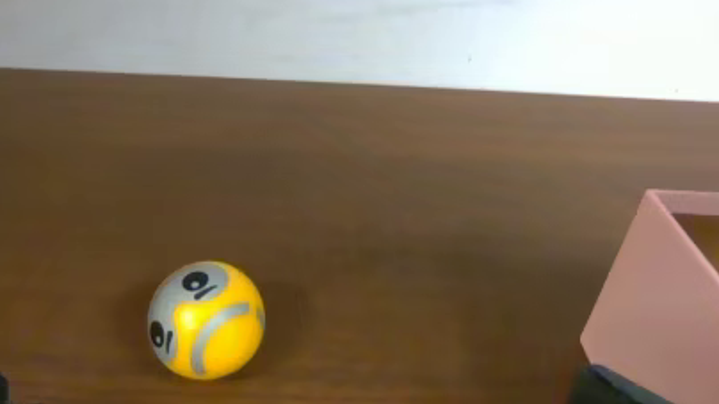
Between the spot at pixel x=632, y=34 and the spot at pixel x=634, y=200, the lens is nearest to the spot at pixel x=634, y=200.
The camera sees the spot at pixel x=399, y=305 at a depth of 35.2cm.
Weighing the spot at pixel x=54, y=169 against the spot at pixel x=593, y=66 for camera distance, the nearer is the spot at pixel x=54, y=169.
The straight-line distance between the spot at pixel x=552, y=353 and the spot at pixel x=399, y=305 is 8.8cm.
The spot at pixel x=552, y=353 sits 33.3cm from the camera.
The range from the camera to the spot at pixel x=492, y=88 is 63.0cm.
